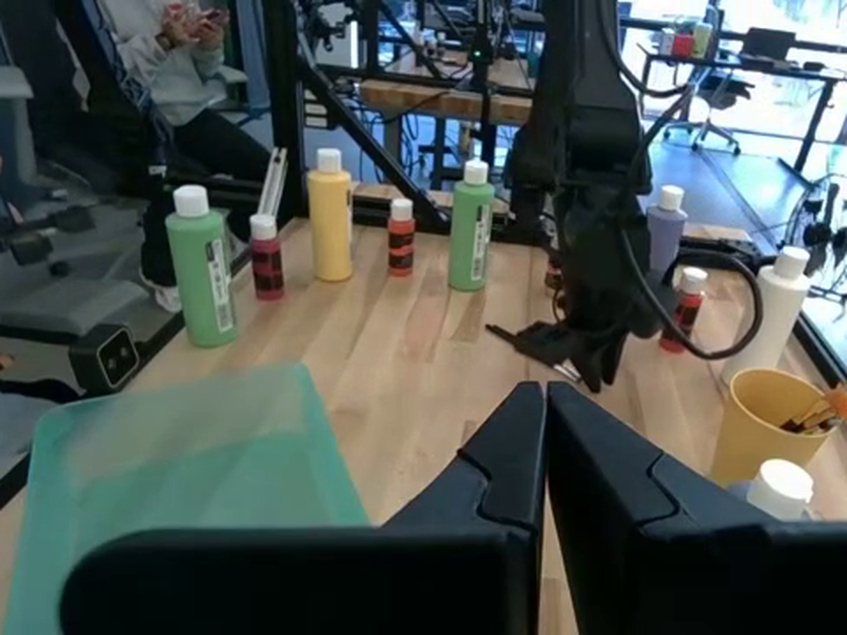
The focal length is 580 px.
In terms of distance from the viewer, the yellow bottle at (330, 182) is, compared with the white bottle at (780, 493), farther.
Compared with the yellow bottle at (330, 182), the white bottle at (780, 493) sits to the right in the photo.
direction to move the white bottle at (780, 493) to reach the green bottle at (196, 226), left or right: left
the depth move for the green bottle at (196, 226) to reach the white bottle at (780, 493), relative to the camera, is closer
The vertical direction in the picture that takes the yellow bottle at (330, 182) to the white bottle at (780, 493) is down.
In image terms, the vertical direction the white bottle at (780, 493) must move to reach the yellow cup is up.
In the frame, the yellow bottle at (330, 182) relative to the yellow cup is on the left.
